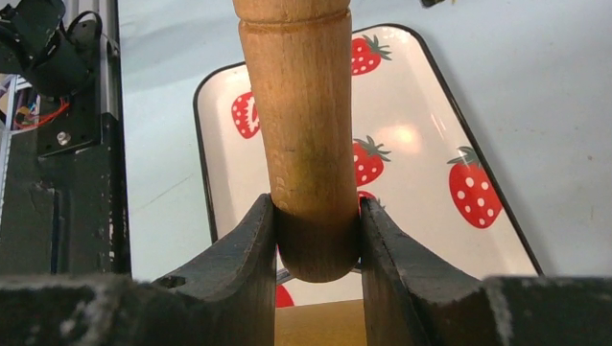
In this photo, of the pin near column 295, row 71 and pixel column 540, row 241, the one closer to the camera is the pin near column 295, row 71.
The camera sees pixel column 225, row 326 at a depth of 6 centimetres.
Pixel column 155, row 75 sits 51 centimetres from the camera.
